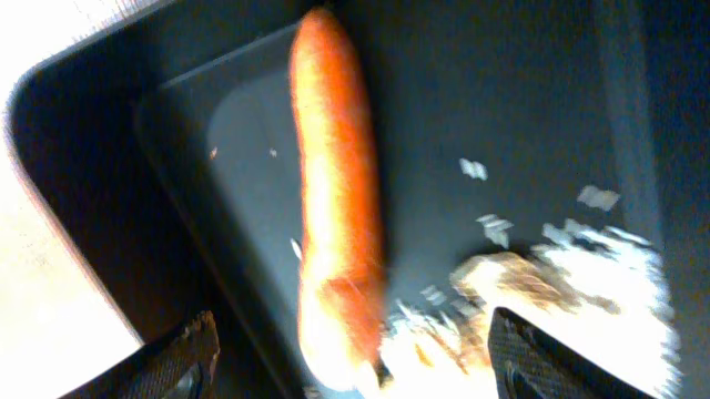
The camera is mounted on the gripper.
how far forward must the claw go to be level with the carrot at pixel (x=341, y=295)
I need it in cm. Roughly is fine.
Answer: about 3 cm
